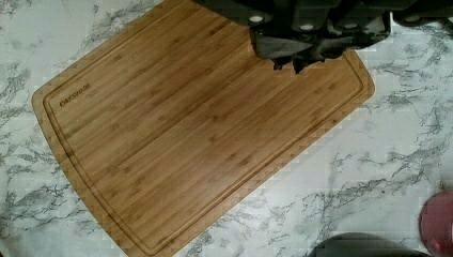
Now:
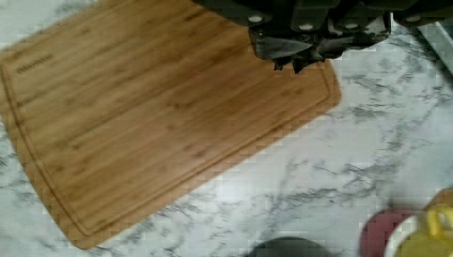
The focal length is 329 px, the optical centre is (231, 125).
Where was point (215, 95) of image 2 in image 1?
[251, 102]
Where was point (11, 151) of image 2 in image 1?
[65, 182]
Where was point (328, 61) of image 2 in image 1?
[354, 53]
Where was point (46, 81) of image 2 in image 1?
[89, 111]
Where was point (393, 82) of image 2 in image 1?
[422, 66]
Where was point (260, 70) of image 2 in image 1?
[291, 72]
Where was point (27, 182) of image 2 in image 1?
[85, 210]
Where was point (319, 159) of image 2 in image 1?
[363, 151]
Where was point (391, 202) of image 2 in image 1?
[443, 185]
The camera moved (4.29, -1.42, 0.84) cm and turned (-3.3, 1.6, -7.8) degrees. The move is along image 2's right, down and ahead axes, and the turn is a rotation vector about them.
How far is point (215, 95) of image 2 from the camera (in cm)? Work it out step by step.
Match in image 1: (251, 102)
Lens distortion: small
Corrected for the turn = (251, 102) rotated by (3.3, -1.6, 7.8) degrees = (246, 85)
Shift in x = 246 - 215 = 31 px
Pixels from centre = 246 - 231 = 15 px
Depth = (focal length × move right - pixels from centre × move ahead) / shift = (329 × 4.29 - 15 × 0.84) / 31 = (1411.41 - 12.6) / 31 = 1398.81 / 31 = 45.1 cm
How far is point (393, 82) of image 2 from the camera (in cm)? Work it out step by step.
Match in image 1: (422, 66)
Lens distortion: small
Corrected for the turn = (422, 66) rotated by (3.3, -1.6, 7.8) degrees = (419, 73)
Shift in x = 419 - 393 = 26 px
Pixels from centre = 419 - 231 = 188 px
Depth = (focal length × move right - pixels from centre × move ahead) / shift = (329 × 4.29 - 188 × 0.84) / 26 = (1411.41 - 157.92) / 26 = 1253.49 / 26 = 48.2 cm
